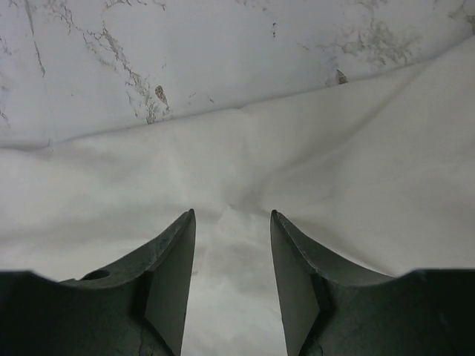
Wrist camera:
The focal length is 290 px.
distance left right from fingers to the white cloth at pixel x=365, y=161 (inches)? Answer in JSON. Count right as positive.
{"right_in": 3}
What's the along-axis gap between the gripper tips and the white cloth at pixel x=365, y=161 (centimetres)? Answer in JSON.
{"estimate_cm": 4}
